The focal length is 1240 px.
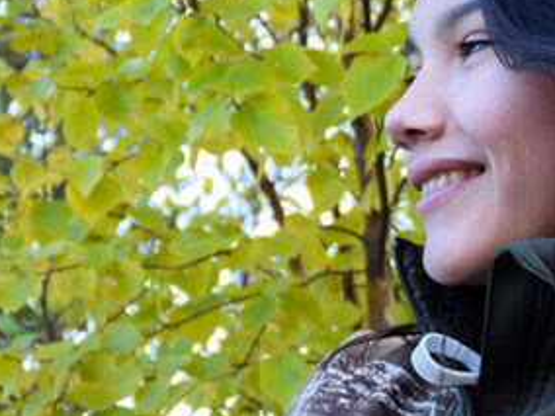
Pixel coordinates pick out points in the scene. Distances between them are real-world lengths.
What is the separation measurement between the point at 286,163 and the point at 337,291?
404mm

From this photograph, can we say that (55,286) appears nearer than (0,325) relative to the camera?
Yes

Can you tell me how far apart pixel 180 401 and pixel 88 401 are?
0.56ft

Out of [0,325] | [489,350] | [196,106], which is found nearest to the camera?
[489,350]

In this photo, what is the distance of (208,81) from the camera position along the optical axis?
206 cm

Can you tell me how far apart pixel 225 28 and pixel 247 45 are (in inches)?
10.7

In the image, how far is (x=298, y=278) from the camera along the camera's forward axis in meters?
2.69

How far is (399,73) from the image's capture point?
201cm

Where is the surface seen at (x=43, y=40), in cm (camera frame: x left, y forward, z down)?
(52, 282, -38)

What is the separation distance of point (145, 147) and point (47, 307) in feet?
2.79

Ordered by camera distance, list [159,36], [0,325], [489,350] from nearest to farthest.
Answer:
[489,350] → [159,36] → [0,325]

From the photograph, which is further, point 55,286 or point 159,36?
point 55,286

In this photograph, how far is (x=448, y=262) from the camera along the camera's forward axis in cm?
133

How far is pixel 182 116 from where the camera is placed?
2.37m

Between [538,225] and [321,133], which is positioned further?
[321,133]

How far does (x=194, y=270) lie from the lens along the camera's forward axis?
2.48m

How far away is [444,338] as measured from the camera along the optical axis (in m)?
1.41

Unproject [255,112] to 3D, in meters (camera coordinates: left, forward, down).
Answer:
(0.04, 2.08, -0.16)

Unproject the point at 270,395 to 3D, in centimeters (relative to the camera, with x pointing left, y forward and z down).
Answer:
(1, 217, 32)

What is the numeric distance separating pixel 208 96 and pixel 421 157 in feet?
3.06

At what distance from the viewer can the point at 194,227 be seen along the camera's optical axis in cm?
274

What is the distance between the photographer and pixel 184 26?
2169 mm

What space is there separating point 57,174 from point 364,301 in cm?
73
